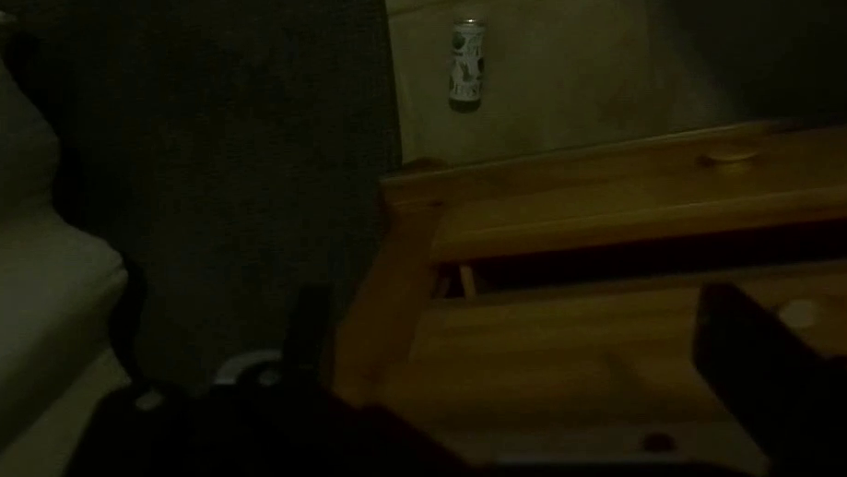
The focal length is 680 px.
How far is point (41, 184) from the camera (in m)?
0.929
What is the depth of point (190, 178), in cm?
94.3
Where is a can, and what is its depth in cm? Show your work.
Location: (467, 65)
Opposite edges: (464, 111), (469, 18)
Size in pixels = sqrt((469 - 464)**2 + (111 - 18)**2) = 93 px
Real size ~ 10.9 cm
Depth = focal length * real size / size in pixels = 680 * 10.9 / 93 = 79.7 cm
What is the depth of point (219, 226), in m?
0.965
